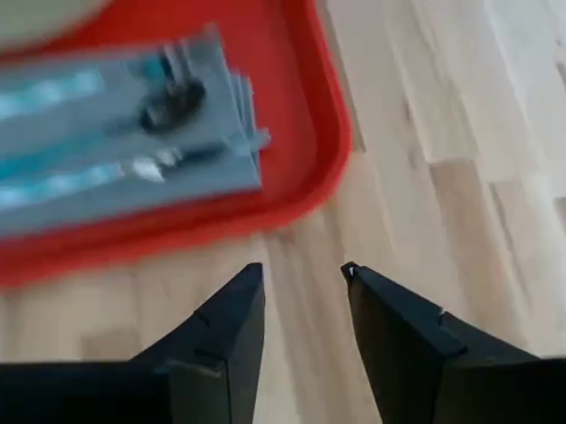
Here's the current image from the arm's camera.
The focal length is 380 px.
Work out how far the spot at pixel (351, 164) is from the camera's viewpoint. Give it in inches.
Answer:
11.2 inches, roughly.
Which is at less depth: the spot at pixel (229, 287) or the spot at pixel (289, 183)?
Answer:
Should be the spot at pixel (229, 287).
How far is the spot at pixel (487, 245) to the spot at pixel (351, 164)? Give it in inches.
Answer:
The distance is about 4.5 inches.
Estimate the camera's range to the spot at pixel (136, 46). Give it in inches.
Answer:
Estimated at 11.3 inches.
depth from camera for the spot at pixel (271, 110)
Give it in inches.
Answer:
11.3 inches from the camera.
